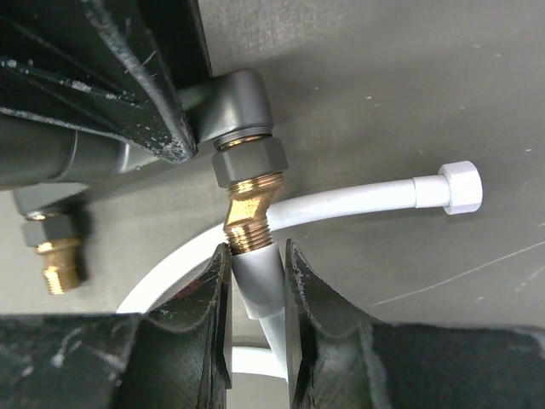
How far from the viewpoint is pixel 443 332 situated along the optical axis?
0.115ft

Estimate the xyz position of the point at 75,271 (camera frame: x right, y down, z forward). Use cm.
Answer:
(-13.1, 4.3, 22.0)

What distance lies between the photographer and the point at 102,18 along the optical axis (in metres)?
0.074

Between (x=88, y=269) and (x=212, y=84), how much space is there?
16.2 centimetres

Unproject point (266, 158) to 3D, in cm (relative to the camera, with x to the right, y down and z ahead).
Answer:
(-0.2, -1.9, 13.1)

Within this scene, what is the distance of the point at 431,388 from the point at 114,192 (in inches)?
8.53

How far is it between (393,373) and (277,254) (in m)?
0.108

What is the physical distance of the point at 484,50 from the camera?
162 mm

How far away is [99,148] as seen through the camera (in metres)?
0.149

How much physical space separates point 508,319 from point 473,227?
0.166ft

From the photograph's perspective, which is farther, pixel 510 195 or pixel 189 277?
pixel 189 277

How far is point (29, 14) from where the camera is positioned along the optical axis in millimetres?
83

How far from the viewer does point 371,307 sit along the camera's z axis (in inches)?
7.24

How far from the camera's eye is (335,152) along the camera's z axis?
0.181m

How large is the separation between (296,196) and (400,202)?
0.055 metres

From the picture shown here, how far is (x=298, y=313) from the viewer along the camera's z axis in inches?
3.17

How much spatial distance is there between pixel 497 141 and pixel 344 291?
0.359 ft

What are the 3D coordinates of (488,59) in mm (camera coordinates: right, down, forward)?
(106, -73, 162)

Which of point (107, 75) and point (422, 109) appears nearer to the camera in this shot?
point (107, 75)

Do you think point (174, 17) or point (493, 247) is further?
point (493, 247)

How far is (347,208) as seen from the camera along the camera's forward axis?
0.168 meters

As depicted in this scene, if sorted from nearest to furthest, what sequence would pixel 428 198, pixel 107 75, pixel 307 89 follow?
1. pixel 107 75
2. pixel 428 198
3. pixel 307 89

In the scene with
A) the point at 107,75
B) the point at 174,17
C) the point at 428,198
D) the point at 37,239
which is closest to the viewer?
the point at 107,75
